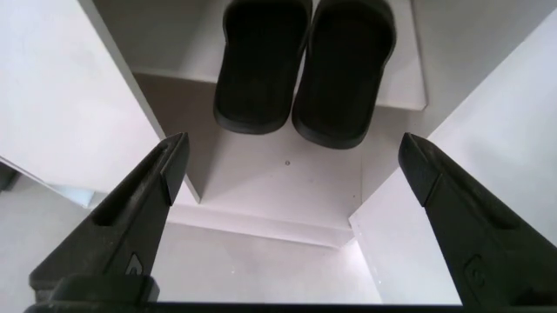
Question: Determine whether point (361, 14) is positioned farther from the camera than point (43, 109).
Answer: Yes

Question: How far off is the slippers at pixel (307, 72) from point (312, 130) in cm?
Answer: ~6.0 cm

Question: what's the real distance point (43, 109) to point (361, 14)
Give it in cm.
Answer: ~28.7 cm

